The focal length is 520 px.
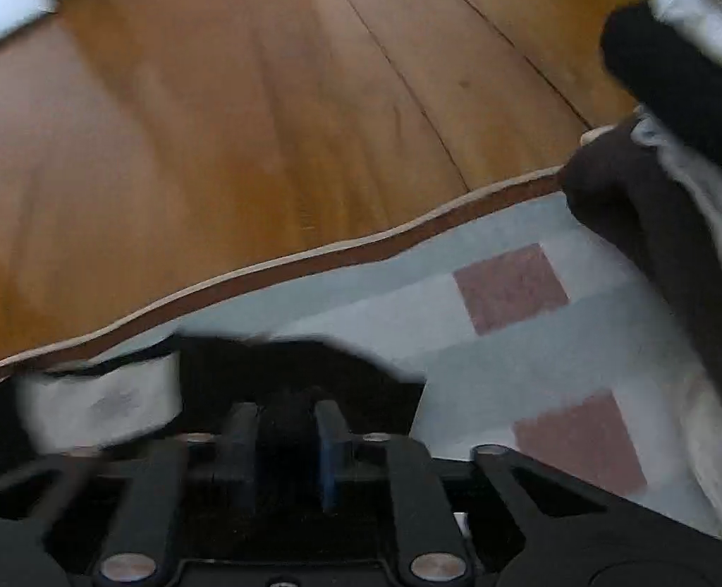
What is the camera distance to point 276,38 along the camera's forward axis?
0.618m

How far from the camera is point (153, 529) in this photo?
0.200ft

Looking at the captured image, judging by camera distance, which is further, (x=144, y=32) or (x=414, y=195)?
(x=144, y=32)

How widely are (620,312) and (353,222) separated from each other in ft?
0.703

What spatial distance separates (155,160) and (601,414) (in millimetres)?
489

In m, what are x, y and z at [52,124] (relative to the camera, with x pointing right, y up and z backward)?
(-0.449, 0.257, -0.658)

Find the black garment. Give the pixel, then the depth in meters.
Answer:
(311,365), 0.330 meters

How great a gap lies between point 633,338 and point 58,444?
1.360 ft

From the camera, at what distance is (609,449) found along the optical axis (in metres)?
0.280

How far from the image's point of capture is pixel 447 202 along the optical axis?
40.9cm

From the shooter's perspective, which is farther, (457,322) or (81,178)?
(81,178)

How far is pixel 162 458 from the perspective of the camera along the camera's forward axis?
0.268 ft

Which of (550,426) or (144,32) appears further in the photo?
(144,32)

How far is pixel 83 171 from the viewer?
559 mm

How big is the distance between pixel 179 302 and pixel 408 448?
351 mm

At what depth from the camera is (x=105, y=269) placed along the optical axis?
0.454m

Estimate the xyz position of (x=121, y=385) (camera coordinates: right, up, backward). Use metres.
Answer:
(-0.176, -0.069, -0.358)

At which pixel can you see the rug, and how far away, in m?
[501, 372], 0.323 m

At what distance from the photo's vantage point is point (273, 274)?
40.4 centimetres
